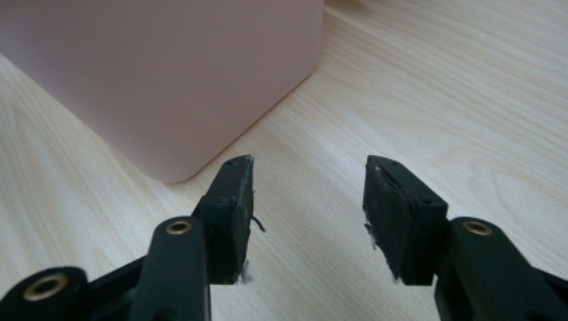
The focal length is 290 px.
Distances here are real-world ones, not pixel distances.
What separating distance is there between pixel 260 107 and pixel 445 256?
13.9 cm

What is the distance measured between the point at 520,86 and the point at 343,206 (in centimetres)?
15.1

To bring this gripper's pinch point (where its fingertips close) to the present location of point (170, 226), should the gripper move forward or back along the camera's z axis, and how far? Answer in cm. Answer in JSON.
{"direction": "back", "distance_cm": 4.3}

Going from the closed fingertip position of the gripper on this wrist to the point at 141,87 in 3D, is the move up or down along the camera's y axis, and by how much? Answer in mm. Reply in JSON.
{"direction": "up", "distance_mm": 35}

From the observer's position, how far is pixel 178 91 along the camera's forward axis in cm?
13.0

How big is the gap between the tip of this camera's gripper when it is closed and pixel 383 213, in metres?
0.03

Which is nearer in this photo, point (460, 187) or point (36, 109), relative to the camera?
point (460, 187)

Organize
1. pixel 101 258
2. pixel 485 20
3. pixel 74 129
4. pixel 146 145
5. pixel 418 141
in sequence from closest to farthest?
pixel 146 145, pixel 101 258, pixel 418 141, pixel 74 129, pixel 485 20

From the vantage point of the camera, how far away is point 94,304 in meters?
0.06

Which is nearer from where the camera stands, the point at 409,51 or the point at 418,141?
the point at 418,141

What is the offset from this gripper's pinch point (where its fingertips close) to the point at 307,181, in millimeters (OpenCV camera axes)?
(5, 6, 61)

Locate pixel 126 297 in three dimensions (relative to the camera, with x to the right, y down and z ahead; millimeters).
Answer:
(-35, 31, 65)

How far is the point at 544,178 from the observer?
16.3 cm

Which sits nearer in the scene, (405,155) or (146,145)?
(146,145)

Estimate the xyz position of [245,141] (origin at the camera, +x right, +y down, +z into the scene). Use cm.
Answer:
(-2.4, -1.2, 19.0)

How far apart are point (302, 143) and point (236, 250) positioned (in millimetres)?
118

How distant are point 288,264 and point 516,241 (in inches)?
4.63

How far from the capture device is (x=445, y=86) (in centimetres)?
20.0

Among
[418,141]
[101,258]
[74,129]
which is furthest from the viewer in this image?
[74,129]

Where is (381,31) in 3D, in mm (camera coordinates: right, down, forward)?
(78, -103, 231)

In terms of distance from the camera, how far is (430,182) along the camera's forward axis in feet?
0.55

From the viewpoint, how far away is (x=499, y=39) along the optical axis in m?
0.22

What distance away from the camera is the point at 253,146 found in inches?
7.37

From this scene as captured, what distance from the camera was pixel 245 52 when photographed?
0.14 metres

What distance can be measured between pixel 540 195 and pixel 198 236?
0.18 m

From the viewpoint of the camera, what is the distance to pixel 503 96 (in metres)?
0.19

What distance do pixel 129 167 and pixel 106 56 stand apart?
105mm
